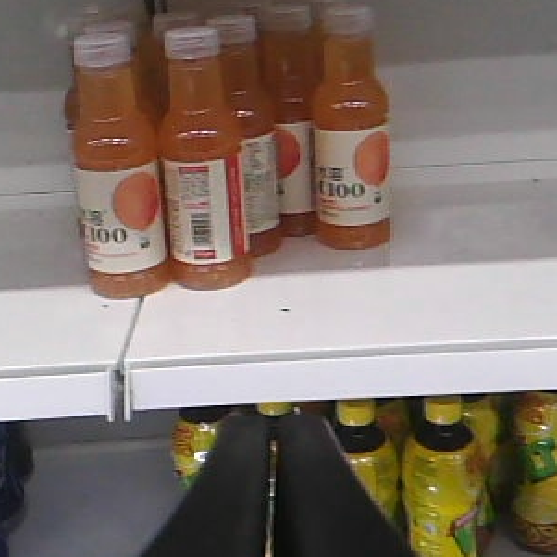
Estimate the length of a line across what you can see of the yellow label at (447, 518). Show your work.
Actual span: about 5.3 cm
Endpoints: (408, 518), (474, 518)
Span in pixels = 474 - 408 = 66 px
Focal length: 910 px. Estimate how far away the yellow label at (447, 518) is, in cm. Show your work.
Distance from the camera = focal length * actual span / span in pixels = 910 * 5.3 / 66 = 73.1 cm
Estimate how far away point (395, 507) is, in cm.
74.8
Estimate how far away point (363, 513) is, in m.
0.091
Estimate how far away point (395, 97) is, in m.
0.894
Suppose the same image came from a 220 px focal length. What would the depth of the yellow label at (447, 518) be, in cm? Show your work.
Distance from the camera = focal length * actual span / span in pixels = 220 * 5.3 / 66 = 17.7 cm
